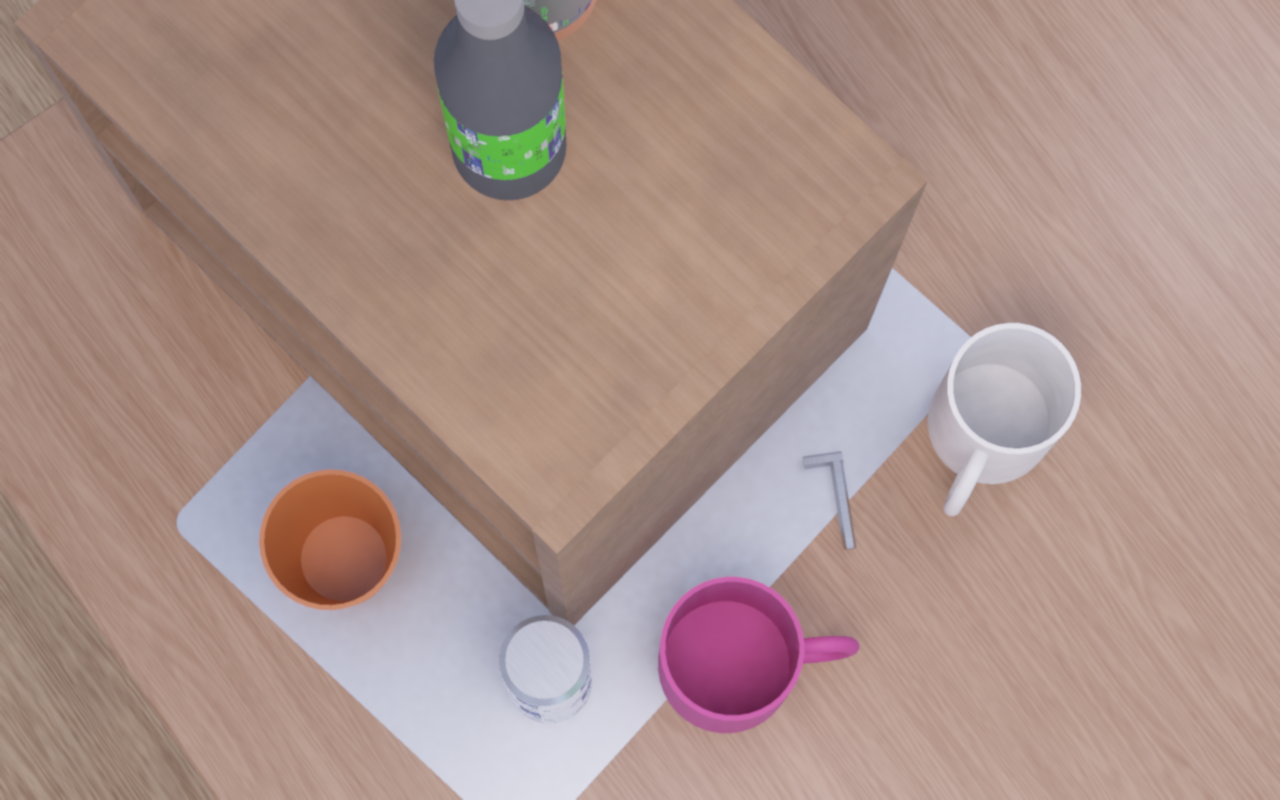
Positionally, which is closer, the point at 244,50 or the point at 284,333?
the point at 244,50

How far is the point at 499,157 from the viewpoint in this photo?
134.6 centimetres

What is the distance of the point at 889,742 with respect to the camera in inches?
67.84

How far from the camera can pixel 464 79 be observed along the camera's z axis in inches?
49.94

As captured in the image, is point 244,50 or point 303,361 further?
point 303,361

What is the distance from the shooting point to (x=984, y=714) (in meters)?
1.727

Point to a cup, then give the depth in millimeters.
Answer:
[330,540], 1740 millimeters

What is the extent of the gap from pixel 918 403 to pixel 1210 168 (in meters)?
0.249

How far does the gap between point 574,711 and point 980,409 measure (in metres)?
0.324

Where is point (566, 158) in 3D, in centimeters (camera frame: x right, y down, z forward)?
(-3.8, -12.5, 142.9)

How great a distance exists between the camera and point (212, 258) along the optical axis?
176.1 centimetres

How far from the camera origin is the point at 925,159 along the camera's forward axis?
1796 millimetres

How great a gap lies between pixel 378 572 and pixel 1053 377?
43.9cm

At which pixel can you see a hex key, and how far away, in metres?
(838,491), 1.745 metres

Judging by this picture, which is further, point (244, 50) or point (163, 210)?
point (163, 210)

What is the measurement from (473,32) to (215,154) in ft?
0.861

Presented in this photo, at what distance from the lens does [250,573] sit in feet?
5.706

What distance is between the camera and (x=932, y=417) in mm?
1734

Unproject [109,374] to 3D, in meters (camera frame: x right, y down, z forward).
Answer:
(-0.339, -0.016, 1.764)
